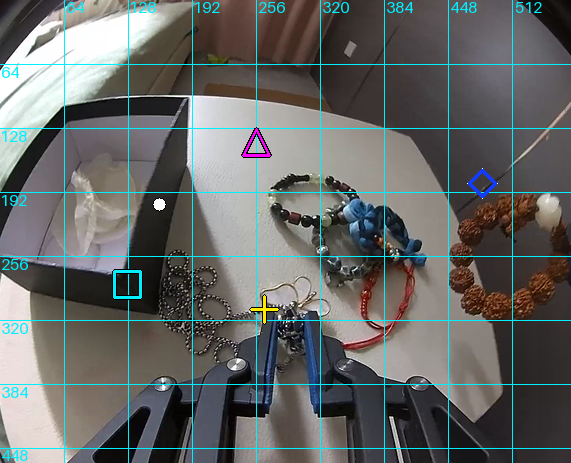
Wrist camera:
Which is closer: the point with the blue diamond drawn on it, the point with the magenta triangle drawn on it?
The point with the magenta triangle drawn on it.
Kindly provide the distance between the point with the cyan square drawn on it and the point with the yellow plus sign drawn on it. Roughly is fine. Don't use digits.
Seventy-nine millimetres.
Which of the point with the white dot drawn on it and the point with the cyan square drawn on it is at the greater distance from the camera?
The point with the white dot drawn on it.
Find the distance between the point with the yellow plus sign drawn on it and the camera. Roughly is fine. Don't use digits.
One hundred thirty millimetres.
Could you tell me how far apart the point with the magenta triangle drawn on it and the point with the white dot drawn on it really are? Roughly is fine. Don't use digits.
One hundred nineteen millimetres.
